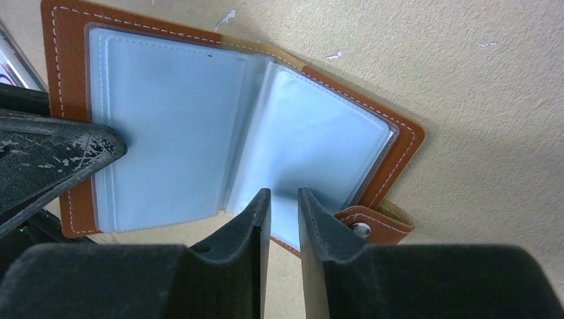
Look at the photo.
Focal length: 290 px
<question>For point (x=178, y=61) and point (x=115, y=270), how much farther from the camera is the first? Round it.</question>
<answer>0.08 m</answer>
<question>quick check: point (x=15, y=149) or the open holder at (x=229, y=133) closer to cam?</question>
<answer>point (x=15, y=149)</answer>
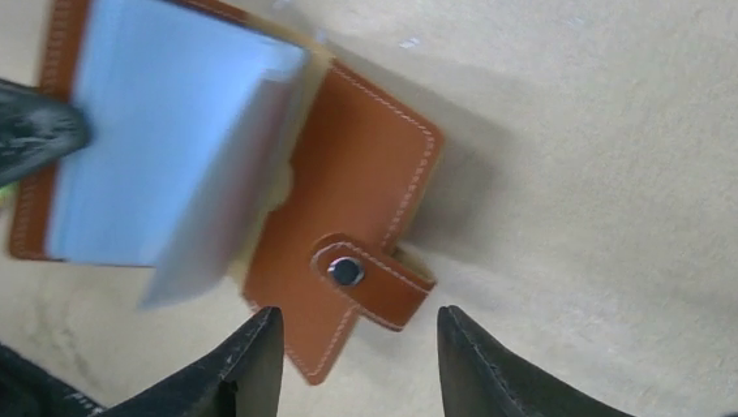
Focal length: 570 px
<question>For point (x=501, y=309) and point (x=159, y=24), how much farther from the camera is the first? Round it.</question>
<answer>0.03 m</answer>
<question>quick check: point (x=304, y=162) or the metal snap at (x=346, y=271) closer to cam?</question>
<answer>the metal snap at (x=346, y=271)</answer>
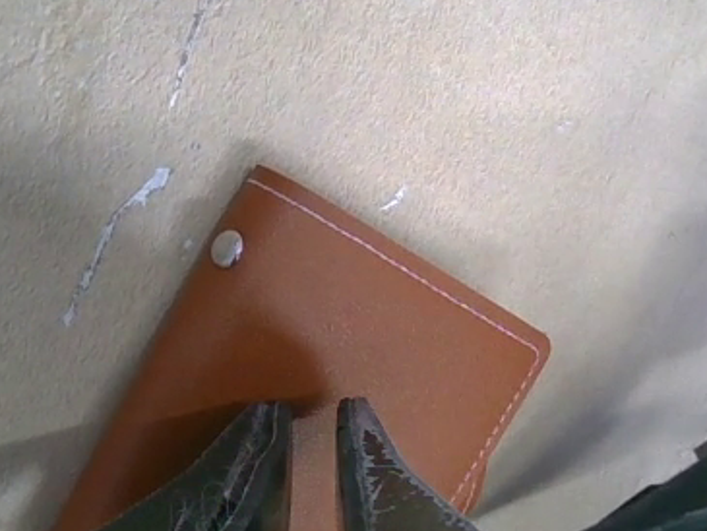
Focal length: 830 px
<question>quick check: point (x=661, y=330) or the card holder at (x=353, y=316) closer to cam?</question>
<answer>the card holder at (x=353, y=316)</answer>
